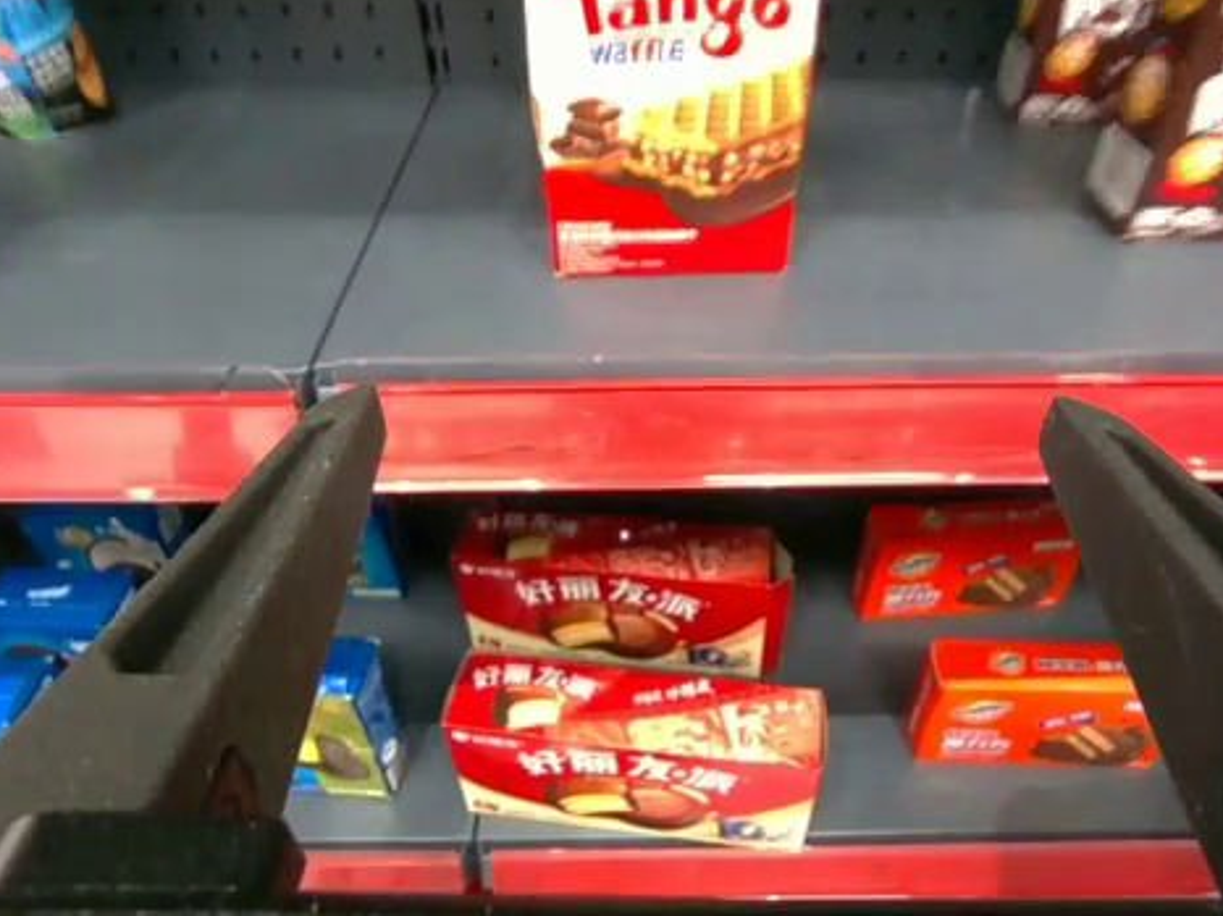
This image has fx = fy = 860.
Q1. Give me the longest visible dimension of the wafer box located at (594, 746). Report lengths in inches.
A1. Best guess, 9.1 inches.

